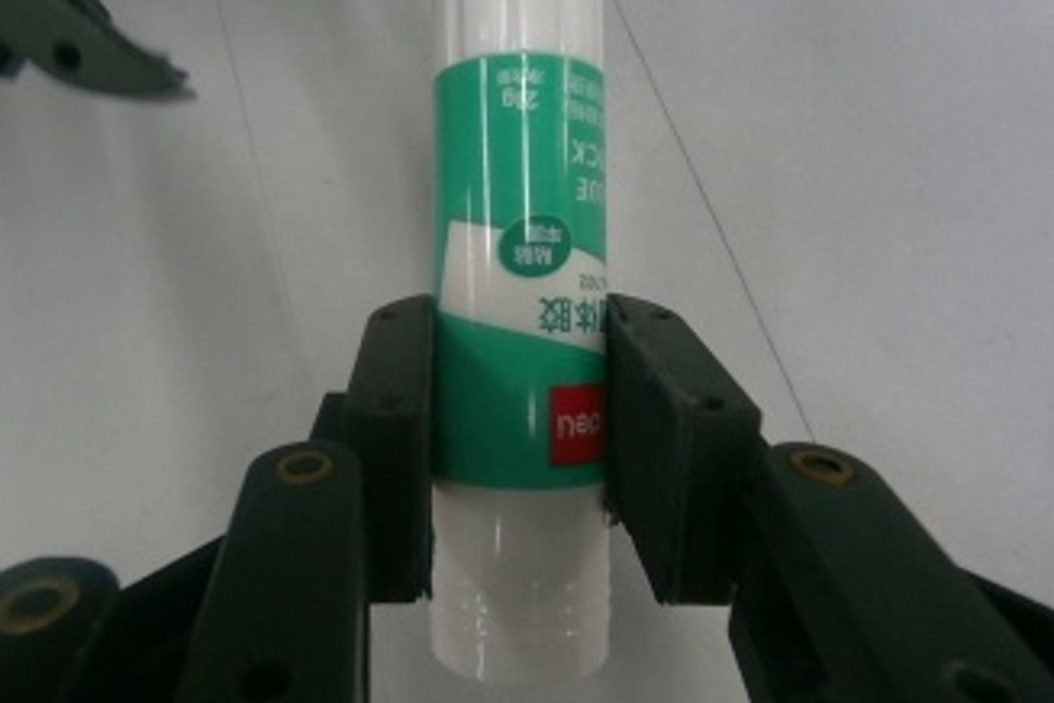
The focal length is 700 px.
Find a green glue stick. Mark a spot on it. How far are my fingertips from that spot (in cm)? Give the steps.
Where the fingertips would meet: pixel (511, 368), depth ≈ 11.2 cm
Green glue stick: pixel (520, 533), depth ≈ 8.0 cm
Forward = object depth - fingertip depth = 8.0 - 11.2 = -3.2 cm
Right of the fingertips ≈ -0.2 cm
Down from the fingertips ≈ 1.7 cm
Distance = √(forward² + right² + down²) = √((-3.2)² + (-0.2)² + 1.7²) = 3.6 cm
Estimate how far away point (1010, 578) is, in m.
0.118
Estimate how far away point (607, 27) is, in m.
0.157
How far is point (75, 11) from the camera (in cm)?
7.9
